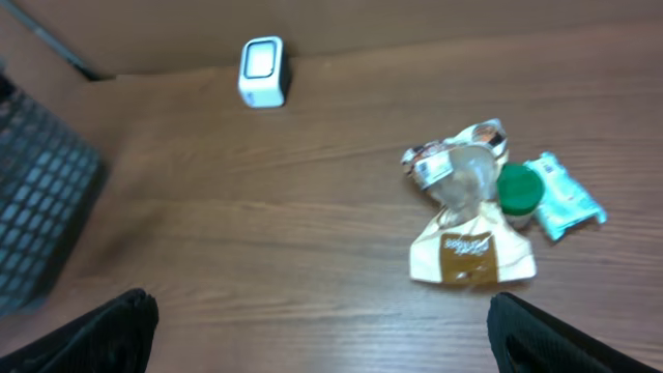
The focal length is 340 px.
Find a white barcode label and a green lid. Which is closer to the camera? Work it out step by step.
White barcode label: at (433, 167), depth ≈ 47.0 cm
Green lid: at (519, 181), depth ≈ 42.4 cm
Compare the depths: 42.4 < 47.0
Closer: green lid
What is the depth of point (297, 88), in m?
0.736
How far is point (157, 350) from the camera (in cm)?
53.2
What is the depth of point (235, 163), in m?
0.680
